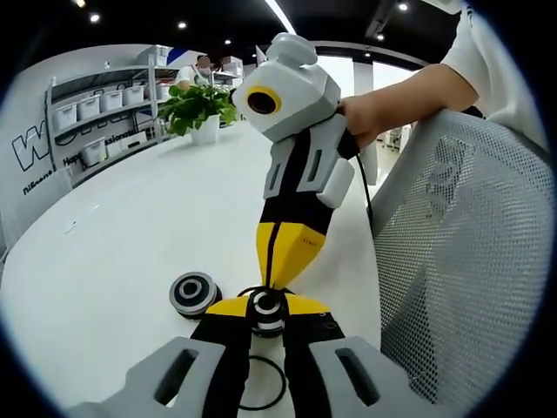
For this image, determine the depth of the metal wheel at <267, 310>. Report lengths in metres. Answer in JSON. Answer: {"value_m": 0.116}
Which is closest to the camera between the spot at pixel <137, 103> and the spot at pixel <265, 173>? Answer in JSON. Answer: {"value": "spot at pixel <265, 173>"}
Distance to the spot at pixel <385, 150> exceeds distance to the spot at pixel <265, 268> by how much, in metres? Answer in JSON. Answer: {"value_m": 3.822}
